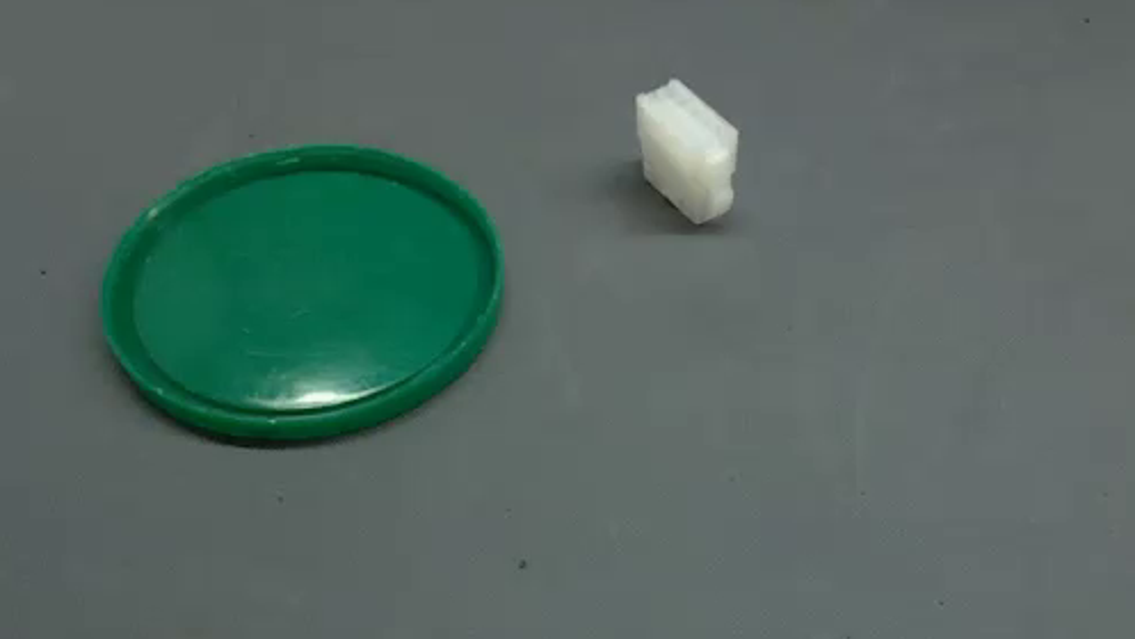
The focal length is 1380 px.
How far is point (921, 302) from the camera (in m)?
0.326
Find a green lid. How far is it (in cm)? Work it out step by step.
Location: (302, 288)
Edge pixels: (104, 323), (502, 266)
Size in the image = sqrt((502 - 104)**2 + (323 - 266)**2) = 402 px
Real size ~ 8.7 cm
Depth = focal length * real size / size in the image = 1380 * 8.7 / 402 = 29.9 cm
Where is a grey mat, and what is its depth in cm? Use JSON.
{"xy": [985, 507], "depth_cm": 29.0}
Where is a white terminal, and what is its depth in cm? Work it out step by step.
Location: (688, 154)
Edge pixels: (635, 104), (735, 194)
Size in the image = sqrt((735 - 635)**2 + (194 - 104)**2) = 135 px
Real size ~ 3.3 cm
Depth = focal length * real size / size in the image = 1380 * 3.3 / 135 = 33.7 cm
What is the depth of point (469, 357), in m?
0.308
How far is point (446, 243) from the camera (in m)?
0.329
